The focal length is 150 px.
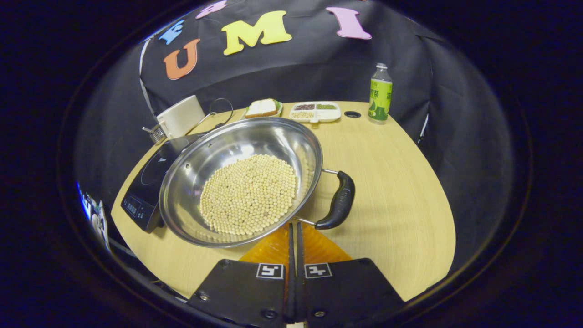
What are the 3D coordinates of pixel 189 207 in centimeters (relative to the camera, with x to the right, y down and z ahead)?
(-17.7, 7.9, 19.8)

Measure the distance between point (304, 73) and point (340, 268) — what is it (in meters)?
0.76

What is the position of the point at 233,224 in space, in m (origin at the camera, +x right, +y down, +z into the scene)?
(-0.085, 0.093, 0.183)

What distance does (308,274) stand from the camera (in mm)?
59

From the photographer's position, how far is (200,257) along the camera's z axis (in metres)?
0.15

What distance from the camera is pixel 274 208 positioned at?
0.647ft

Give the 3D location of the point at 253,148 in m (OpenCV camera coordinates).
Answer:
(-0.079, -0.044, 0.288)

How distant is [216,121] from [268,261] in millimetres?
649

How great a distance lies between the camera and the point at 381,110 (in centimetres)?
32.4

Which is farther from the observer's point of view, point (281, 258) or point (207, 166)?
point (207, 166)

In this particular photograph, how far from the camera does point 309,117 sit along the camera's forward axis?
0.41 m

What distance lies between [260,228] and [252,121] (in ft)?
0.75

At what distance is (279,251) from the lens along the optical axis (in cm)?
9.2

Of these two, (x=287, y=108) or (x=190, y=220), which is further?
(x=287, y=108)

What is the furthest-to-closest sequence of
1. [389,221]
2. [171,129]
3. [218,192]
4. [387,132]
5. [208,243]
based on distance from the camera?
1. [171,129]
2. [387,132]
3. [218,192]
4. [389,221]
5. [208,243]

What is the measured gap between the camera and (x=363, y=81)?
530mm

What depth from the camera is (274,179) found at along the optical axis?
0.769 feet

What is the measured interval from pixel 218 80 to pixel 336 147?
2.437 feet

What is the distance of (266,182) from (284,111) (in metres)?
0.37

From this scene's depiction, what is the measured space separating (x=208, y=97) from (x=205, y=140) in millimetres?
616

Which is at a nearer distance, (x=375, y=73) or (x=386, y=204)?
(x=386, y=204)

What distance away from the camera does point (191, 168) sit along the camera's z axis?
0.801 feet

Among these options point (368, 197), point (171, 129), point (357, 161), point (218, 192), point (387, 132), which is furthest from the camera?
point (171, 129)
